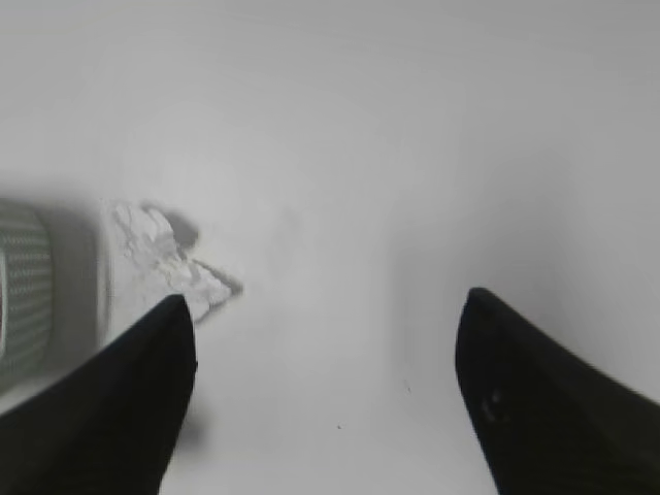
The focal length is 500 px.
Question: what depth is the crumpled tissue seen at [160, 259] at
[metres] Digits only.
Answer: 0.348

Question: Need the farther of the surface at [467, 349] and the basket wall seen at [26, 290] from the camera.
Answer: basket wall seen at [26, 290]

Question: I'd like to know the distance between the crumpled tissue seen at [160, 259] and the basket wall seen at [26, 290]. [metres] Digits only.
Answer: 0.079

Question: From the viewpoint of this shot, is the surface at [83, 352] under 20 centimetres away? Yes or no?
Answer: No.

